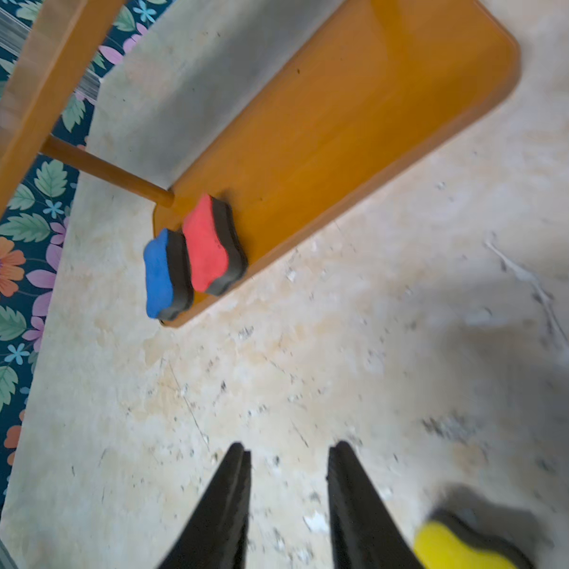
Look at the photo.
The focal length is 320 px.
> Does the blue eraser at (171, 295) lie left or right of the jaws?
Left.
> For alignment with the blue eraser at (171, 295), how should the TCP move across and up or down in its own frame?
Left: 3.3 in, down: 1.3 in.
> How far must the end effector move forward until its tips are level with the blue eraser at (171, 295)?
About 5.9 in.
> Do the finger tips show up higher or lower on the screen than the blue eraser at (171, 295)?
Lower.
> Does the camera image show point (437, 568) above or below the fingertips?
Below.
